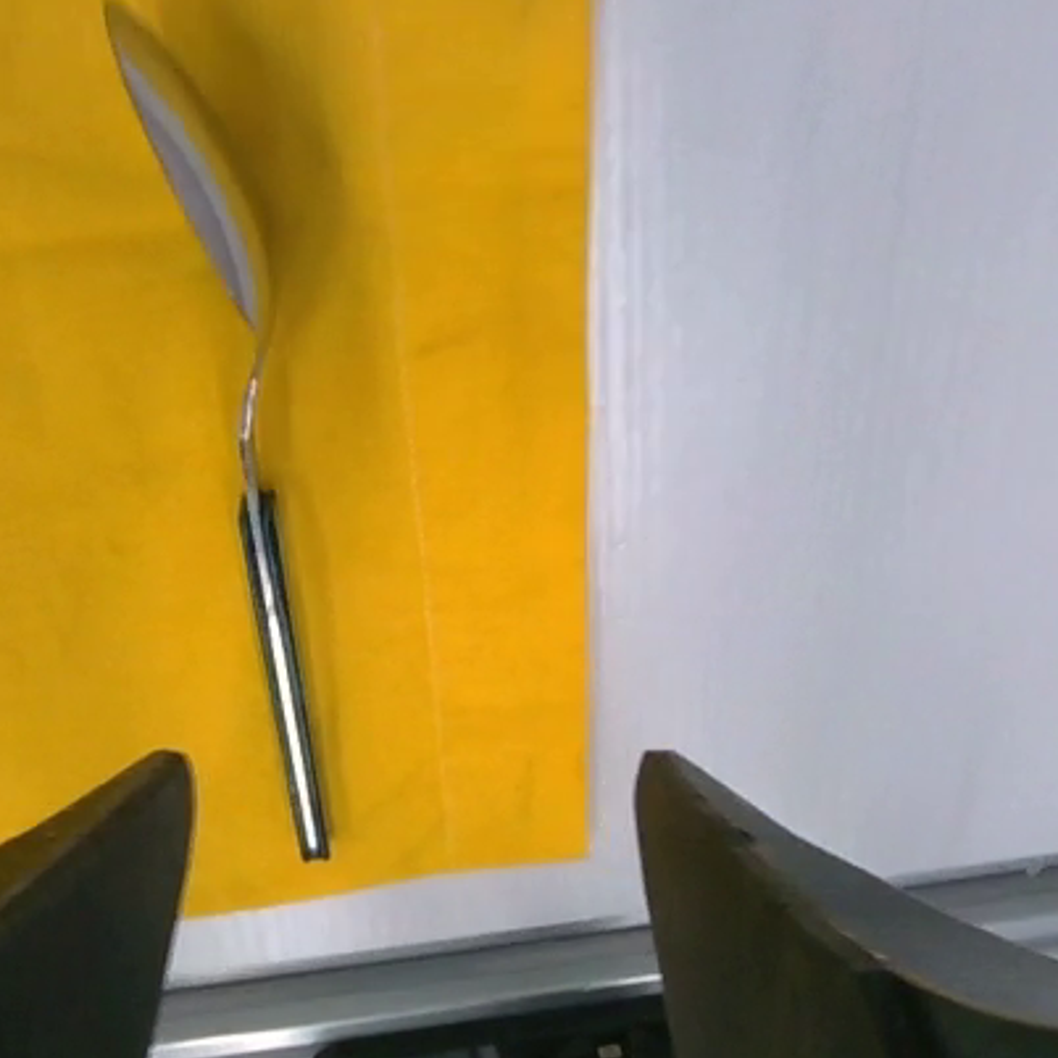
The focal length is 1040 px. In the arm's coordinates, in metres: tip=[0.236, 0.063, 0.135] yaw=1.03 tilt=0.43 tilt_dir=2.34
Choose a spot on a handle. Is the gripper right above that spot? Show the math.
Handle: pixel (259, 525)
Going straight down, the gripper lands at: (363, 506)
Offset right in the image: about -0.025 m
Offset up in the image: about -0.002 m
Image right, in the arm's axes = (cos(yaw), sin(yaw)) = (cos(1.03), sin(1.03)) = (0.515, 0.857)
Image up, in the arm's axes = (-sin(yaw), cos(yaw)) = (-0.857, 0.515)
Move = offset right * image right + offset up * image up = -0.025 * (0.515, 0.857) + (-0.002) * (-0.857, 0.515) = (-0.011, -0.022) m
Goal = tip + move = (0.236, 0.063) + (-0.011, -0.022) = (0.225, 0.041) m
Length of the move = sqrt((-0.011)^2 + (-0.022)^2) = 0.025 m
Lined up (within 0.02 m)? 0.025 >= 0.02, so no
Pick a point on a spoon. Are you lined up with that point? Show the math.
Spoon: pixel (177, 122)
Going straight down, the gripper lands at: (363, 506)
Offset right in the image: about -0.033 m
Offset up in the image: about 0.084 m
Image right, in the arm's axes = (cos(yaw), sin(yaw)) = (cos(1.03), sin(1.03)) = (0.515, 0.857)
Image up, in the arm's axes = (-sin(yaw), cos(yaw)) = (-0.857, 0.515)
Move = offset right * image right + offset up * image up = -0.033 * (0.515, 0.857) + 0.084 * (-0.857, 0.515) = (-0.089, 0.015) m
Goal = tip + move = (0.236, 0.063) + (-0.089, 0.015) = (0.147, 0.078) m
Length of the move = sqrt((-0.089)^2 + 0.015^2) = 0.090 m
Lined up (within 0.02 m)? 0.090 >= 0.02, so no
